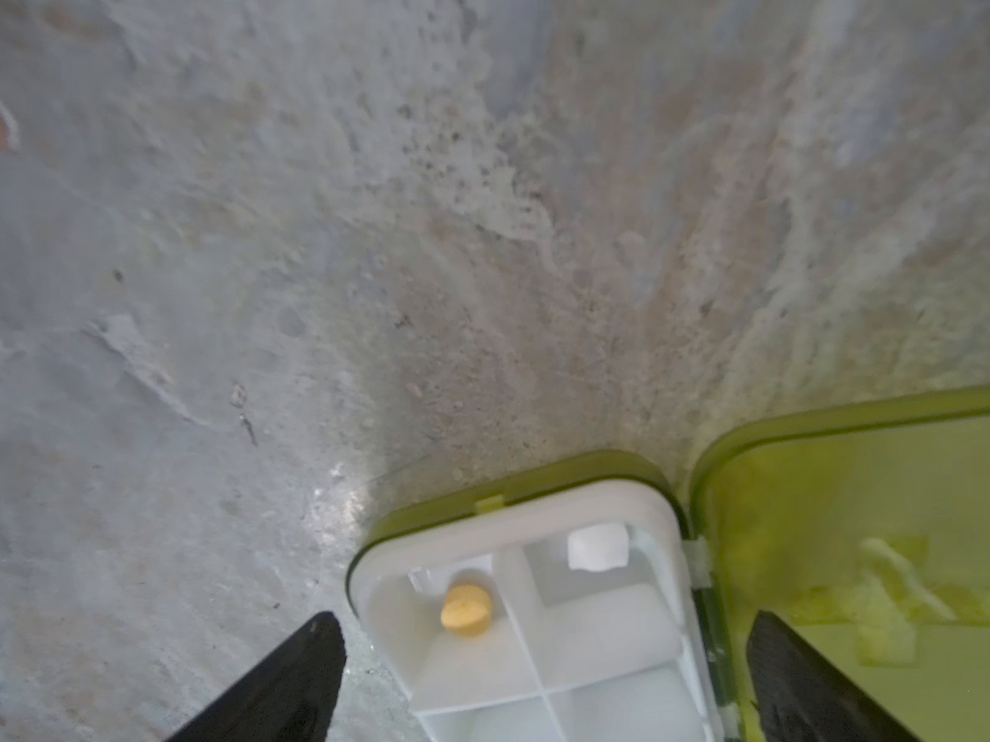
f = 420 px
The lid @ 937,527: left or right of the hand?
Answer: The lid @ 937,527? right.
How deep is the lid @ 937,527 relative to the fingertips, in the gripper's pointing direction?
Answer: About 0.3 in.
